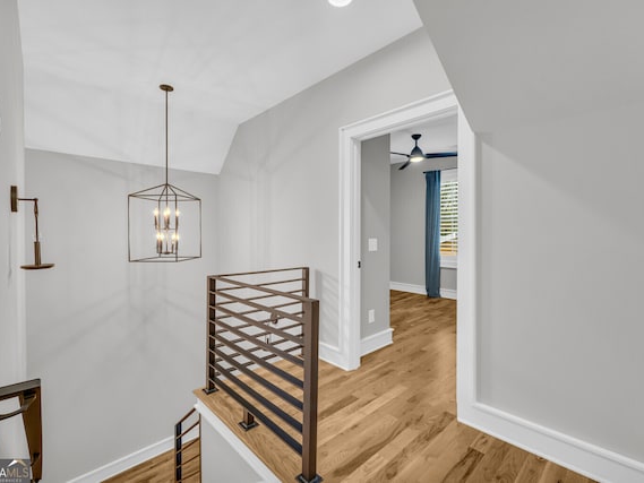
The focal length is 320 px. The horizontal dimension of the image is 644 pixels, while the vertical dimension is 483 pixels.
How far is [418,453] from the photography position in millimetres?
1618

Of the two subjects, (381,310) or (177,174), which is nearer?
(381,310)

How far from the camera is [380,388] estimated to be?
2.27m

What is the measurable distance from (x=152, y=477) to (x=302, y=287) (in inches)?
112

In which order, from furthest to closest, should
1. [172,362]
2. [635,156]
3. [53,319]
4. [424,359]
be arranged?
[172,362]
[53,319]
[424,359]
[635,156]

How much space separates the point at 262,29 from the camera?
2187 mm

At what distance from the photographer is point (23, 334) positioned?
265 cm

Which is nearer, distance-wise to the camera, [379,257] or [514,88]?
[514,88]

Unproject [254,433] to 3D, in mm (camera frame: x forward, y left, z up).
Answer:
(1762, 378, -1070)

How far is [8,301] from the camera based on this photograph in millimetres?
1418

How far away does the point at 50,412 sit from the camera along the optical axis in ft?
10.9

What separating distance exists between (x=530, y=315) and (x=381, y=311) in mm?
1574

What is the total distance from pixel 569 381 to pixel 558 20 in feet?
5.01

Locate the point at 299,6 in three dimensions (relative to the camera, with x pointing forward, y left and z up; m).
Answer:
(1.96, 0.14, 1.46)

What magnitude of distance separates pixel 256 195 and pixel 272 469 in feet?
9.22

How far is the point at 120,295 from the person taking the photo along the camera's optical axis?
12.5 ft

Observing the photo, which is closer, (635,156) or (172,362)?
(635,156)

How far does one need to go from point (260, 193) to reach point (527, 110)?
2.71 metres

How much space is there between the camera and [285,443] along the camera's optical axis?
1619mm

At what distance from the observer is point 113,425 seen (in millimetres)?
3701

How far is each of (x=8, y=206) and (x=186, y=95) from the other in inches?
87.6

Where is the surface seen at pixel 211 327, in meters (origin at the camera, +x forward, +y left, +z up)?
(2.17, 0.76, -0.59)

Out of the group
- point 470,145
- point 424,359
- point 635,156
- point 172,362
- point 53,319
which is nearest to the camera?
point 635,156
